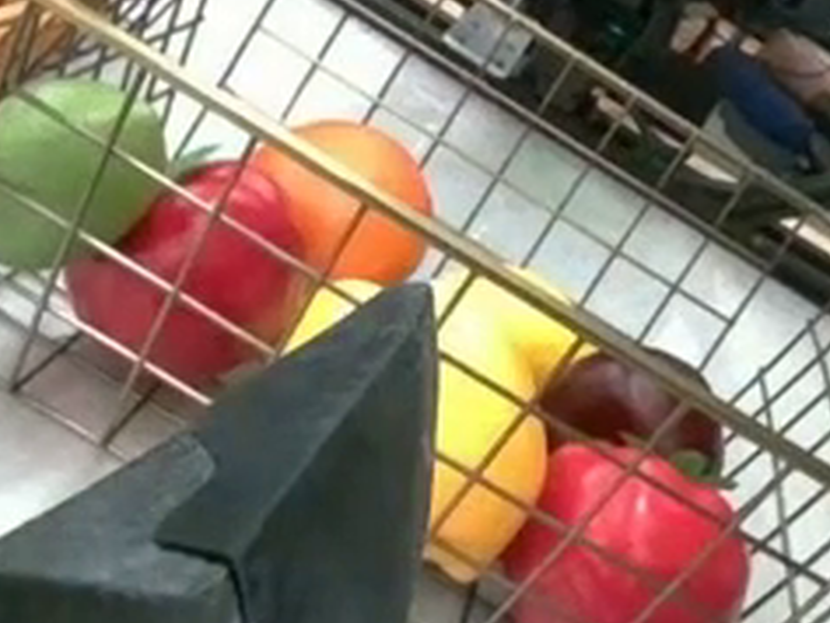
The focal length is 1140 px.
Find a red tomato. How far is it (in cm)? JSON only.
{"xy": [663, 516], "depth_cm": 30.6}
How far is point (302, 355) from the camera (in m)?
0.09
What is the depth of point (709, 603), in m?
0.31
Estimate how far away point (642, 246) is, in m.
0.67
